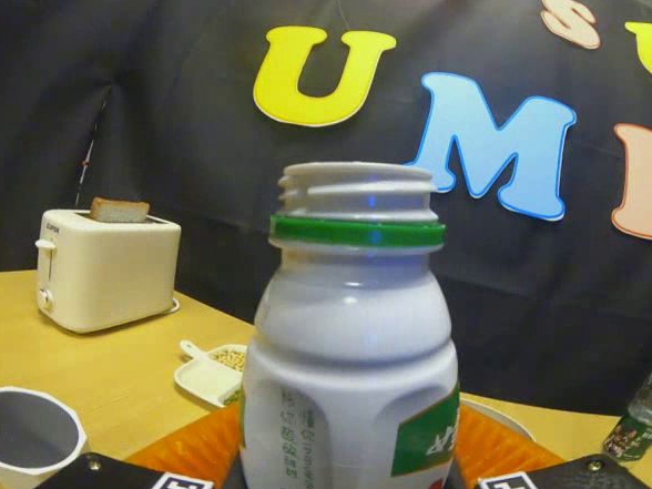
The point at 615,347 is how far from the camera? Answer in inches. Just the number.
20.9
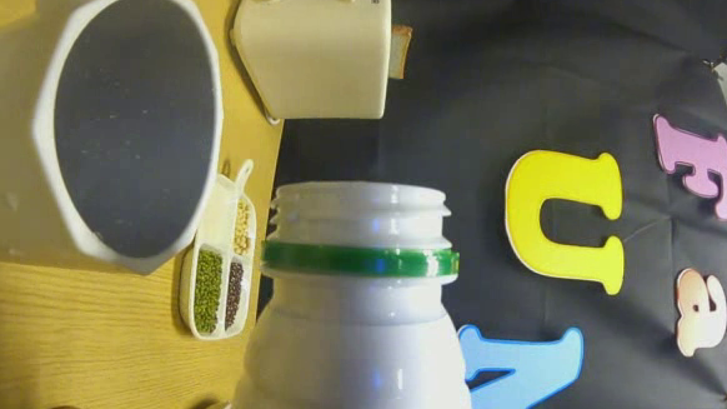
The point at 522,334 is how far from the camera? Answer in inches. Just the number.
25.0
